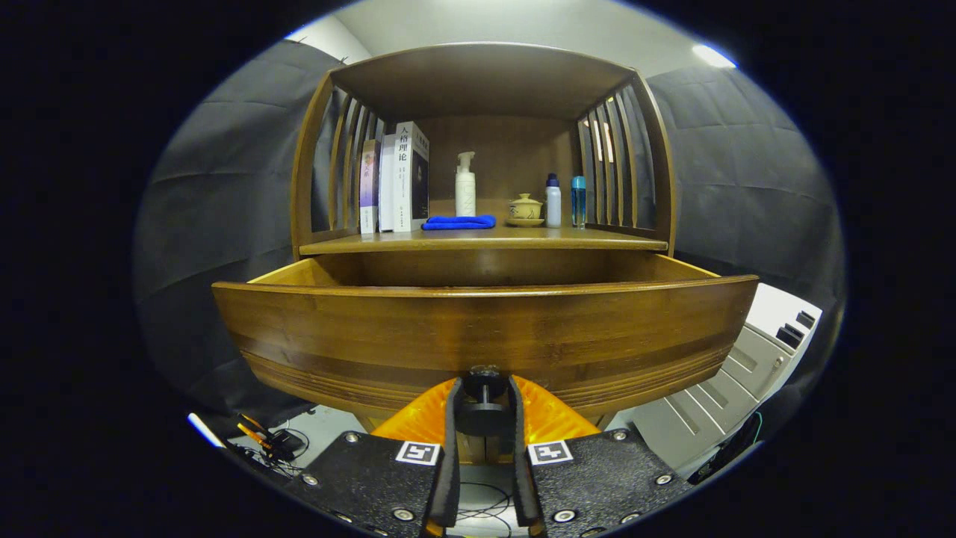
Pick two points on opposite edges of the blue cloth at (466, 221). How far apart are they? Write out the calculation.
Actual size ≈ 14.3 cm
Edges: (423, 223), (495, 221)
Size in the image = sqrt((495 - 423)^2 + (223 - 221)^2) = 72 px
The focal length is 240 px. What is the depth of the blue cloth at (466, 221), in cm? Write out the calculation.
Distance = focal length * actual size / size in the image = 240 * 14.3 / 72 = 47.7 cm
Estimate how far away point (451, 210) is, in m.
0.607
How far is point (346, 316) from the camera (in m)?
0.140
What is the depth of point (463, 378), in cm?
14.9
